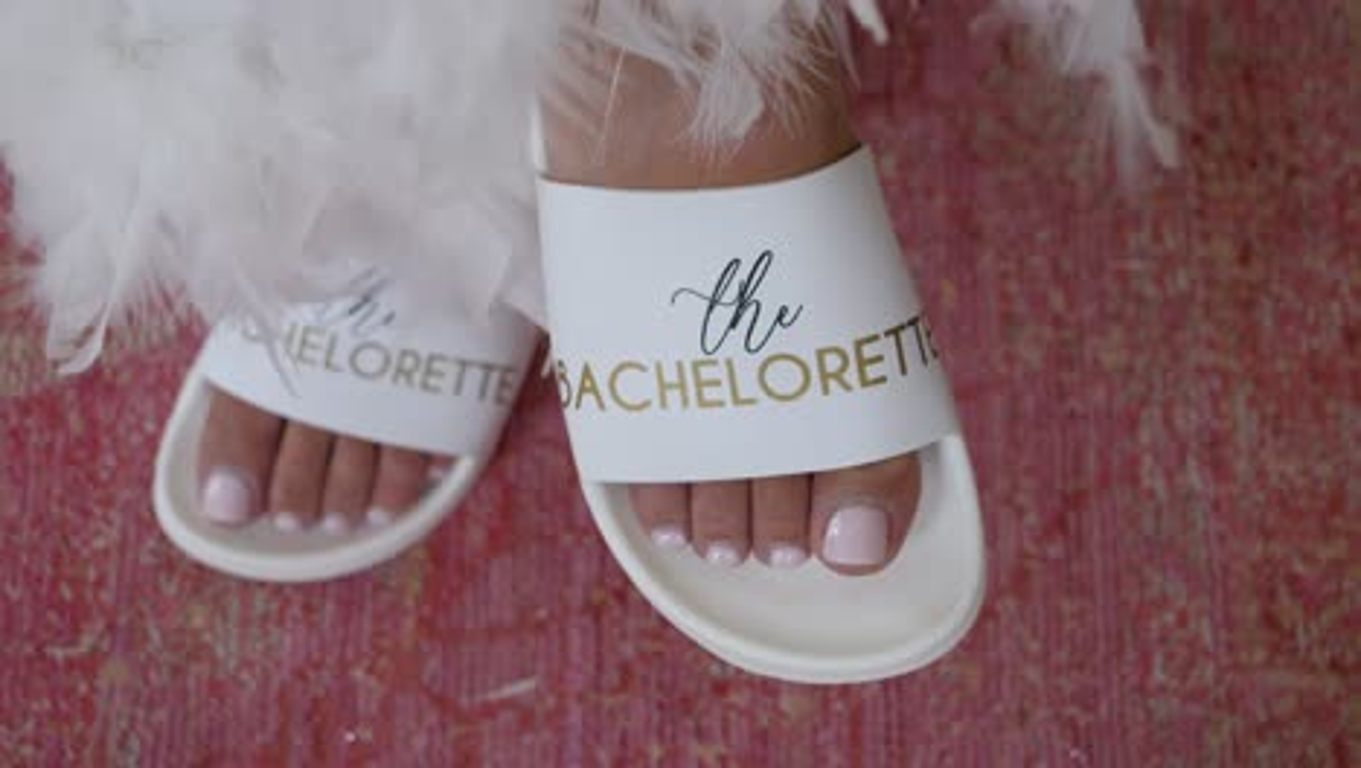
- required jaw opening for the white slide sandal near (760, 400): 3.9 inches
